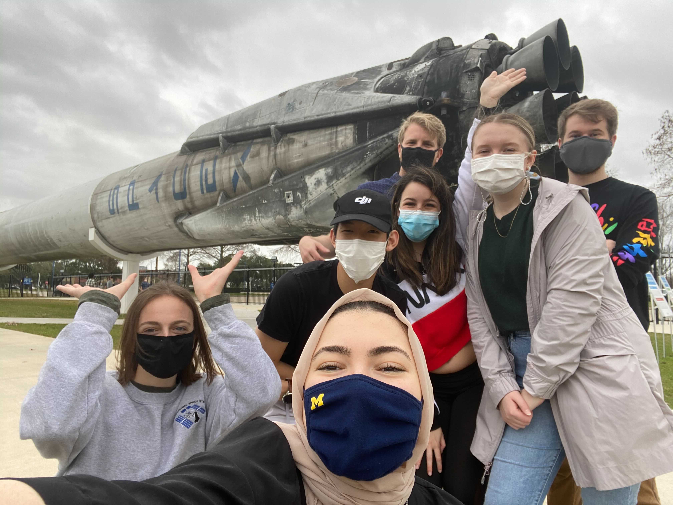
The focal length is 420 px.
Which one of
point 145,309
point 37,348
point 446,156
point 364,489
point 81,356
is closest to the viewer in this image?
point 364,489

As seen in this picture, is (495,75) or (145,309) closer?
(145,309)

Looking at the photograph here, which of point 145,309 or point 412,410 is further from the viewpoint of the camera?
point 145,309

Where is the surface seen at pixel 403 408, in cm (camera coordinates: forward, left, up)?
(102, -16, -38)

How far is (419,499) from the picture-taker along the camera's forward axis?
4.00 ft

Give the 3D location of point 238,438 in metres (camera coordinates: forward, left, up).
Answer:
(1.06, 0.24, -0.47)

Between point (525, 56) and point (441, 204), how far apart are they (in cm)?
434

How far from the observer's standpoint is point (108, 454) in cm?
162

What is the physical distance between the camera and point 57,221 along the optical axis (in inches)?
547

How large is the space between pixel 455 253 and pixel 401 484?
1.33m

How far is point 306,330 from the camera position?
199 cm

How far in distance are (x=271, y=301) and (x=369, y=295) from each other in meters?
0.76

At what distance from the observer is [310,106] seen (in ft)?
25.1

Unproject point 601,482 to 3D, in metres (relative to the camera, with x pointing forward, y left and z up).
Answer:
(1.51, -0.95, -0.83)

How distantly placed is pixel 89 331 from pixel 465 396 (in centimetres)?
163

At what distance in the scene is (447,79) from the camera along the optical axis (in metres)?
6.25

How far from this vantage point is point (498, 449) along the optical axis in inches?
69.2

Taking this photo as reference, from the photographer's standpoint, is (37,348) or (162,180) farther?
(162,180)

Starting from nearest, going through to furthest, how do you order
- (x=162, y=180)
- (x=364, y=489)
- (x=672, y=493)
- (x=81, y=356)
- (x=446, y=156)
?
(x=364, y=489) → (x=81, y=356) → (x=672, y=493) → (x=446, y=156) → (x=162, y=180)

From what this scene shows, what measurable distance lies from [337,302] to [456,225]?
1.26 meters

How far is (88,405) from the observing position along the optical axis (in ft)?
5.05

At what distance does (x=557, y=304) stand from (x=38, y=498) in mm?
1668

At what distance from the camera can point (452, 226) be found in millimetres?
2213
